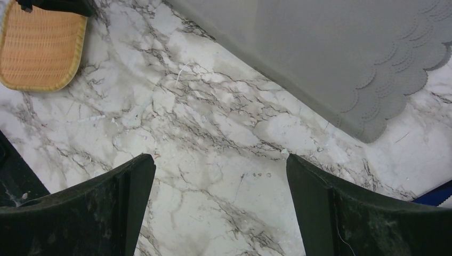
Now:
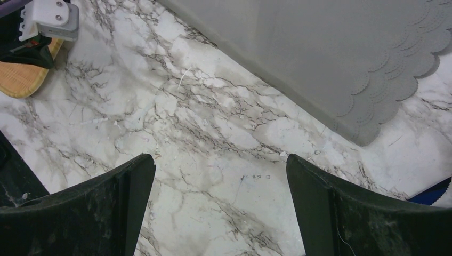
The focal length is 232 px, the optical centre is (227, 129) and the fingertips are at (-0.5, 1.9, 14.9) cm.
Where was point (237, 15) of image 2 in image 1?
[235, 6]
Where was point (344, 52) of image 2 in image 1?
[348, 43]
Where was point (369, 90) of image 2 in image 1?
[374, 84]
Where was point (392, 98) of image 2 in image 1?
[400, 92]
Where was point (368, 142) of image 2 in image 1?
[373, 139]
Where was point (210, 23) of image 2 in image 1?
[208, 15]
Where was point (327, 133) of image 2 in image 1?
[330, 129]
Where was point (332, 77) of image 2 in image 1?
[335, 70]
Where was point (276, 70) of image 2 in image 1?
[277, 64]
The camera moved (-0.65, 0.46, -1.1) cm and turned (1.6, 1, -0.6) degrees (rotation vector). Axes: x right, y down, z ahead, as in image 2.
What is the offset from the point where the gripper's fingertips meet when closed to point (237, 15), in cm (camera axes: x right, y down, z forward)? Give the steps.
In image 1: (235, 6)
Lens distortion: small
Without the rotation = (235, 6) rotated by (-1.6, -1, 0.6) degrees = (232, 14)
Parallax in x = 232 - 237 = -5 px, too small to triangulate
Depth: about 33.7 cm
Right of the camera = (x - centre x) * depth / focal length = (237 - 227) * 33.7 / 232 = 1.5 cm
Down from the camera = (y - centre y) * depth / focal length = (15 - 129) * 33.7 / 232 = -16.6 cm
Offset = (right, down, depth) - fingertips = (1.5, -16.6, 33.7) - (-0.5, 1.9, 14.9) = (2.0, -18.5, 18.8) cm
Would closing now pinch that exact spot? no
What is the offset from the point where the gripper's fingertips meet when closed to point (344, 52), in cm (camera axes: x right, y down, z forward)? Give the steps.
In image 1: (348, 43)
Lens distortion: small
Without the rotation = (348, 43) rotated by (-1.6, -1, 0.6) degrees = (343, 52)
Parallax in x = 343 - 344 = -1 px, too small to triangulate
Depth: about 30.0 cm
Right of the camera = (x - centre x) * depth / focal length = (344 - 227) * 30.0 / 232 = 15.1 cm
Down from the camera = (y - centre y) * depth / focal length = (52 - 129) * 30.0 / 232 = -10.0 cm
Offset = (right, down, depth) - fingertips = (15.1, -10.0, 30.0) - (-0.5, 1.9, 14.9) = (15.6, -11.9, 15.1) cm
Would closing now pinch that exact spot? no
